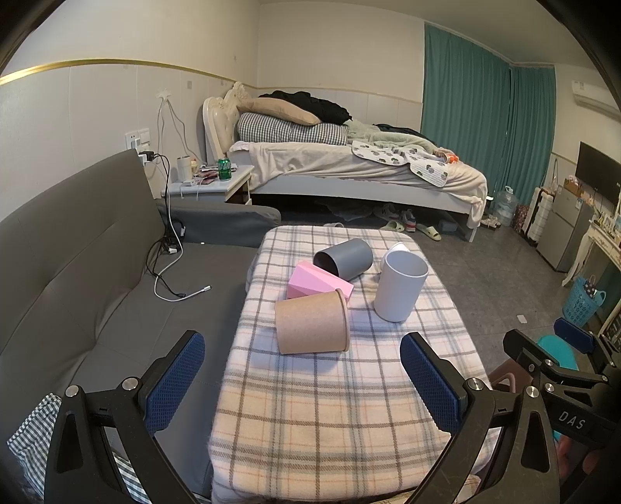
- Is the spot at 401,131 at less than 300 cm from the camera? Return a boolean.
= True
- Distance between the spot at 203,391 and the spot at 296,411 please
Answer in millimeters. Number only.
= 315
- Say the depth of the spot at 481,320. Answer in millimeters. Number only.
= 998
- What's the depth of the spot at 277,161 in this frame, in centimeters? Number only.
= 149.8
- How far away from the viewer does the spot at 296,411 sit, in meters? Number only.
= 0.253
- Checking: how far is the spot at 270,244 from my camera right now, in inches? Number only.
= 22.2
